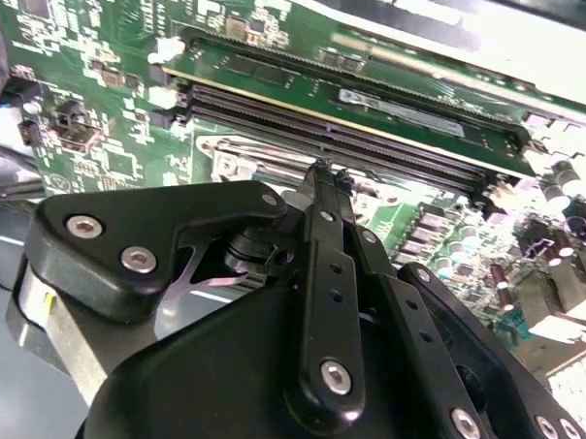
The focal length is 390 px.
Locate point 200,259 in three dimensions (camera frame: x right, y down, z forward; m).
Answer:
(-0.024, 0.010, 0.100)

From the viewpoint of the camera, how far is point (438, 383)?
0.07 m

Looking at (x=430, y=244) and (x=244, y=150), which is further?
(x=430, y=244)

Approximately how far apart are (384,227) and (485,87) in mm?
84

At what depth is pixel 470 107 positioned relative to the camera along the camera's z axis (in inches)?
5.94

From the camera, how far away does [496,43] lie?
12.9 cm

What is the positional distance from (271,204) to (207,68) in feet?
0.18

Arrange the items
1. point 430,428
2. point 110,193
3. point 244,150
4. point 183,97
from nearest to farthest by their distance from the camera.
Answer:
point 430,428
point 110,193
point 183,97
point 244,150

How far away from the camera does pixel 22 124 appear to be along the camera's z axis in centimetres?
19.0

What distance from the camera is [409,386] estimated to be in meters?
0.07

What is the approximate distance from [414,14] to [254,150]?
8.7 cm

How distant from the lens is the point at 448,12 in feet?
0.41

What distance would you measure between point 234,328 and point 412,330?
38 mm

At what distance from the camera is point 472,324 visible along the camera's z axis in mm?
104

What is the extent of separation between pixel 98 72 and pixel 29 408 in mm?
175

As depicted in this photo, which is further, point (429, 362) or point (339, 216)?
point (339, 216)

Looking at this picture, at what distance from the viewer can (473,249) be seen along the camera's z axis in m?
0.20

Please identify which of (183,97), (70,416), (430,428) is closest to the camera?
(430,428)

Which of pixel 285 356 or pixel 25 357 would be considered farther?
pixel 25 357

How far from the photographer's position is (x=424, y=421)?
2.57 inches

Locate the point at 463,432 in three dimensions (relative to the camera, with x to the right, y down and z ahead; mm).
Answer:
(28, 35, 63)

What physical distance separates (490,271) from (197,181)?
6.62 inches

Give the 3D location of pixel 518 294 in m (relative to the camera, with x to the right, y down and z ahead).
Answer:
(0.127, 0.042, 0.216)
